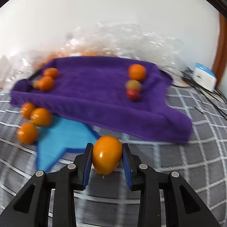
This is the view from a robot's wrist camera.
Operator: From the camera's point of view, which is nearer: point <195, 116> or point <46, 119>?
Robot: point <46, 119>
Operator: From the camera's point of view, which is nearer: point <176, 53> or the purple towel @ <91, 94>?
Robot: the purple towel @ <91, 94>
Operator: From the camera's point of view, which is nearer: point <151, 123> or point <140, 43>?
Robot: point <151, 123>
